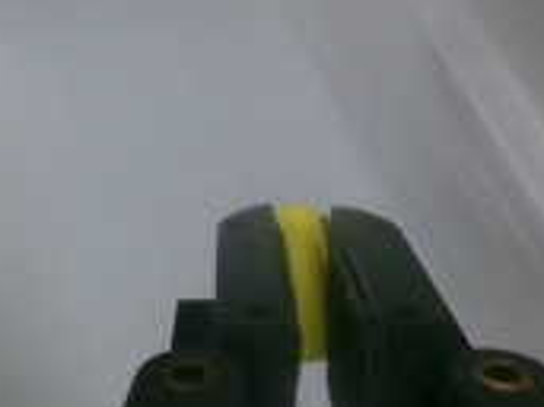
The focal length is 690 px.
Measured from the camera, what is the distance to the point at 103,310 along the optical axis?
0.185m

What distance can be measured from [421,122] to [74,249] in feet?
0.353

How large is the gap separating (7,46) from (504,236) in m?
0.178

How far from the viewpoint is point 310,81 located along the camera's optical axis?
0.220 meters

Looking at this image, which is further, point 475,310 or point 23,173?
point 23,173

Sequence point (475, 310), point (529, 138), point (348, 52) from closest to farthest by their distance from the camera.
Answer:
point (475, 310), point (529, 138), point (348, 52)

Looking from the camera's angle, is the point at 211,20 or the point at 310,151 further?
the point at 211,20

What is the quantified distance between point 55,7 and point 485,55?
0.151m

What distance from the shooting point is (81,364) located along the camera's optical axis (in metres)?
0.178

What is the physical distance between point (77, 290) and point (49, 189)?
37 millimetres

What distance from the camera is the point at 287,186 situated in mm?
200

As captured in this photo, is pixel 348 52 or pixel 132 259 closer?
pixel 132 259

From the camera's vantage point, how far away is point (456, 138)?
202 millimetres

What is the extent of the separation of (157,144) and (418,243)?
0.276 feet

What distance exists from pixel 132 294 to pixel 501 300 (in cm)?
9.6

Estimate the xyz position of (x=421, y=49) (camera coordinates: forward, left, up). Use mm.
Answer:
(222, -47, 49)

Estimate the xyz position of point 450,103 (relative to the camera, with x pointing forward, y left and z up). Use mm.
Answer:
(209, -53, 30)

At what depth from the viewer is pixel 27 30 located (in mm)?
247

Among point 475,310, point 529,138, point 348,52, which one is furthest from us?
point 348,52

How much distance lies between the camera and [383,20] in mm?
230

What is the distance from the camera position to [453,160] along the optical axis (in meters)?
0.199

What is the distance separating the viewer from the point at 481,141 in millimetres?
201

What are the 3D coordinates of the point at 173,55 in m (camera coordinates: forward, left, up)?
(0.232, 0.033, 0.050)
